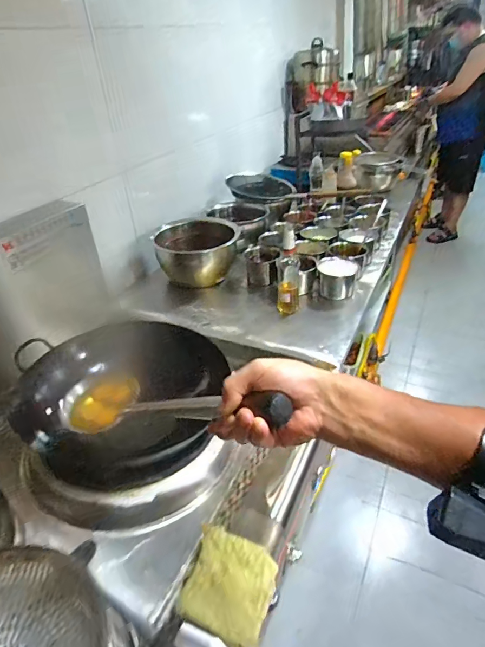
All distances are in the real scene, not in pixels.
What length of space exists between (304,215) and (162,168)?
1234 millimetres

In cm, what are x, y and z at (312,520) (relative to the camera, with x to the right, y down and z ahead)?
(24.3, 68.2, 144.3)

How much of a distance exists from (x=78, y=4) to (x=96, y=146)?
0.36 metres

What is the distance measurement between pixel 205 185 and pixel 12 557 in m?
2.25

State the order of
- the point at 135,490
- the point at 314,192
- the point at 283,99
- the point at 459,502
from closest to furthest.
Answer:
the point at 459,502
the point at 135,490
the point at 314,192
the point at 283,99

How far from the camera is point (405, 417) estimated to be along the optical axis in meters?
0.33

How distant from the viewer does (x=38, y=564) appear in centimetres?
63.9

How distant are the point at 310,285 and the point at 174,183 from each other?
1.59 metres

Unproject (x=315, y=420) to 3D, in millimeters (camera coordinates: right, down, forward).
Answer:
(60, 81, 345)

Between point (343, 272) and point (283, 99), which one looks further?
point (283, 99)

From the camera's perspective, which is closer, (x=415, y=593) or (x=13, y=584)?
(x=13, y=584)

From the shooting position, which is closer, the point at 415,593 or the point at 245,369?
the point at 245,369

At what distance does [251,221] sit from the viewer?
1591mm

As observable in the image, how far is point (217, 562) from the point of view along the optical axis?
64.0 centimetres

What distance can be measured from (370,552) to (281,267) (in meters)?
0.98

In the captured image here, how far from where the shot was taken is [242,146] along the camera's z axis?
2372 mm

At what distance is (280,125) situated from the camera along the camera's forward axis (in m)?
2.32

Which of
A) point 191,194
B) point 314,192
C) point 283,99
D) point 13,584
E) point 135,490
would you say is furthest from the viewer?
point 191,194

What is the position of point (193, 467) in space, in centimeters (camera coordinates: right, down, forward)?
(-10.2, 30.1, 86.9)

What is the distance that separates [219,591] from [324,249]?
107.5cm

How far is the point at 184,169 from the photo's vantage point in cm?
251.8

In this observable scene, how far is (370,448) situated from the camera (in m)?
0.34

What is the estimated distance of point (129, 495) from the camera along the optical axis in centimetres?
75.6
